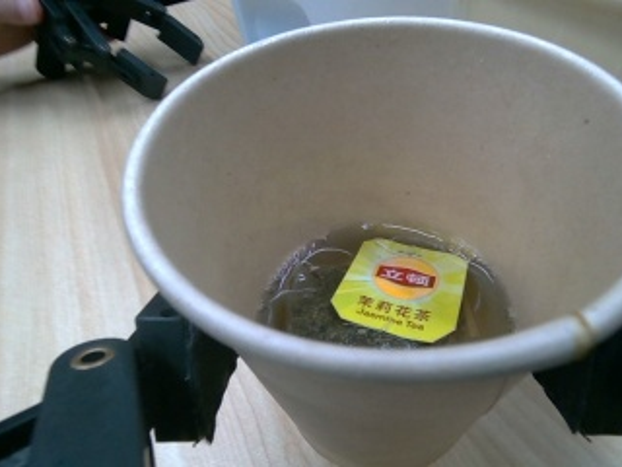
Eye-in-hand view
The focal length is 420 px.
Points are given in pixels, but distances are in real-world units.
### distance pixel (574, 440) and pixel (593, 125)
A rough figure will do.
11 centimetres

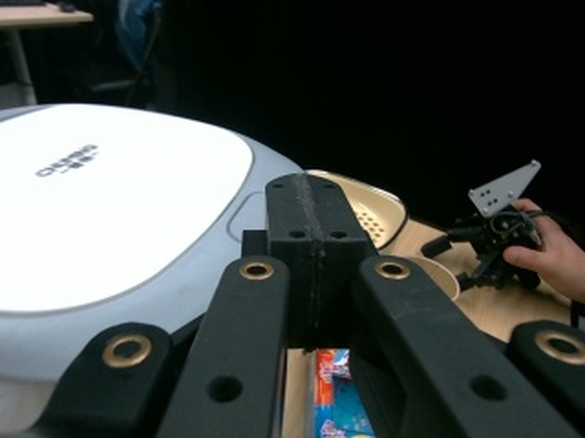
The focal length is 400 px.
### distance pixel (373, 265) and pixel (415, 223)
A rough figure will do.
62 centimetres

